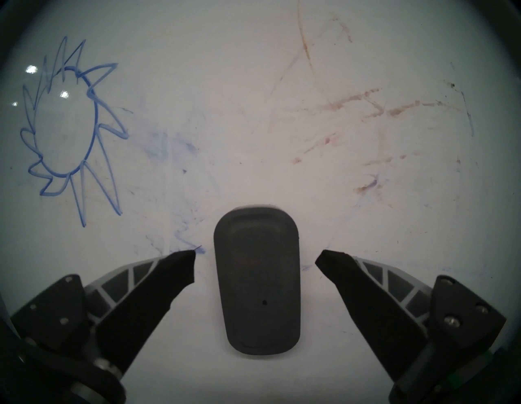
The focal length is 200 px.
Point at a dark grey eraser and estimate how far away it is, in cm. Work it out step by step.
Position in the image: (256, 279)
Edges: (218, 283), (300, 277)
Apparent size = sqrt((300 - 218)**2 + (283 - 277)**2) = 82 px
Physical size ~ 5.9 cm
Depth = focal length * physical size / apparent size = 200 * 5.9 / 82 = 14.4 cm
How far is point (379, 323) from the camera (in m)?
0.064
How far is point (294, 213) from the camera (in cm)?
15.3
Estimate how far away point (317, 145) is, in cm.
14.4
